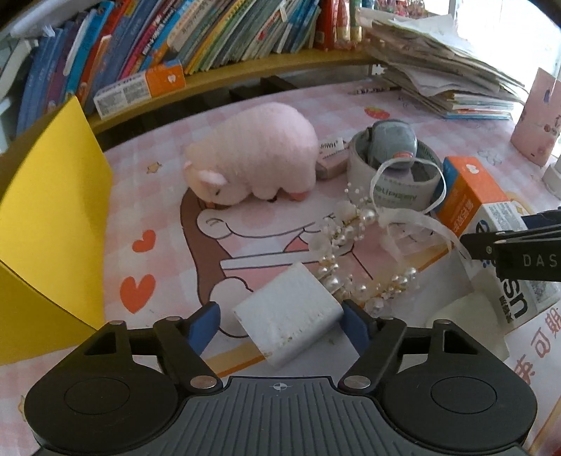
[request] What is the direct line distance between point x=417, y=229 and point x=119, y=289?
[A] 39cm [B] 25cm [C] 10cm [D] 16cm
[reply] [B] 25cm
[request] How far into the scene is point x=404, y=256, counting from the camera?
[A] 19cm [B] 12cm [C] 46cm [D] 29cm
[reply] [A] 19cm
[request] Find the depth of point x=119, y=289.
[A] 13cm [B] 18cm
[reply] [B] 18cm
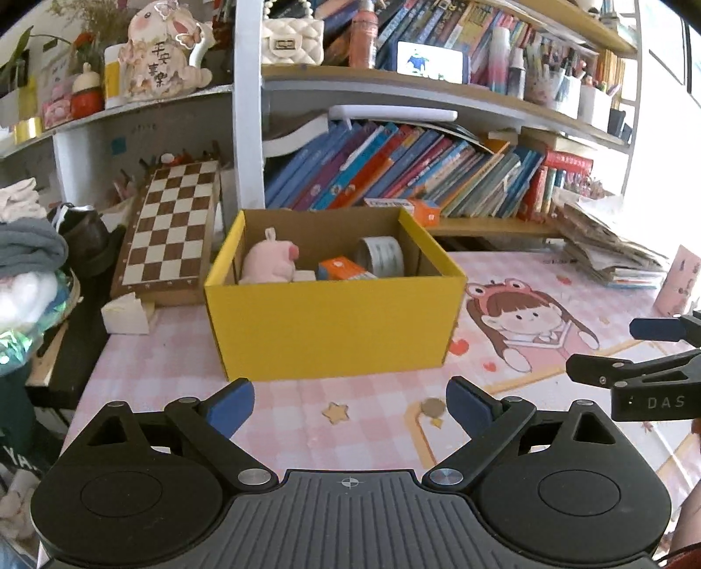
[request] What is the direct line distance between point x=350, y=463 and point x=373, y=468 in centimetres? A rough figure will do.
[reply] 2cm
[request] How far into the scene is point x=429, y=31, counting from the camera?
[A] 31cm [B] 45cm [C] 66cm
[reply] [B] 45cm
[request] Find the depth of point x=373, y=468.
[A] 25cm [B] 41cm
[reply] [A] 25cm
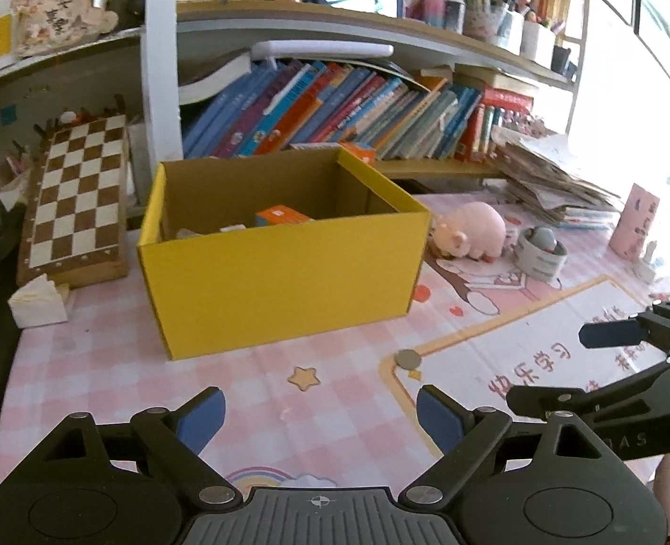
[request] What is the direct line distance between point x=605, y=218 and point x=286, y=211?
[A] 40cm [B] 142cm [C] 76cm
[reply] [C] 76cm
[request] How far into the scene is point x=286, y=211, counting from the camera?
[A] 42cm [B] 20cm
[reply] [A] 42cm
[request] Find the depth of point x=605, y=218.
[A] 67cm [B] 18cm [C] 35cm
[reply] [A] 67cm
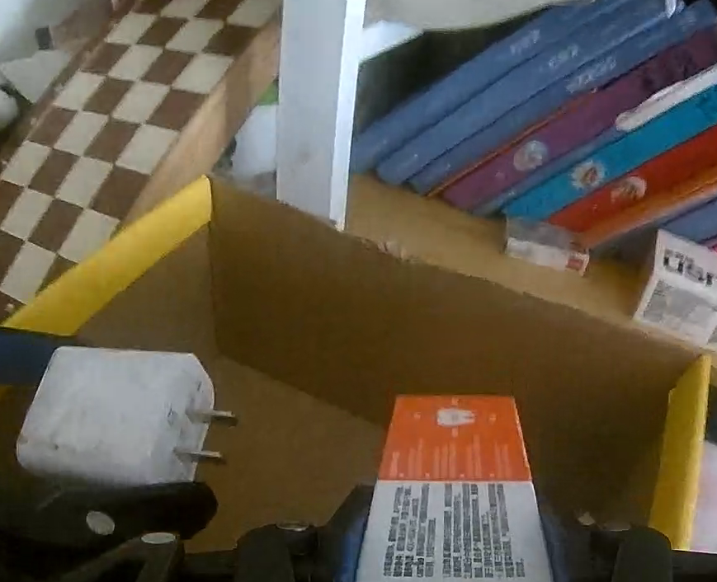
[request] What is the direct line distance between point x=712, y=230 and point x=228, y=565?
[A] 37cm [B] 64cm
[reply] [A] 37cm
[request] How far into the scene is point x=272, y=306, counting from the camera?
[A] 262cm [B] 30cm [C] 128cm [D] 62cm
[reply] [B] 30cm
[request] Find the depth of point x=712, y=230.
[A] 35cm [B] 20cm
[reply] [A] 35cm
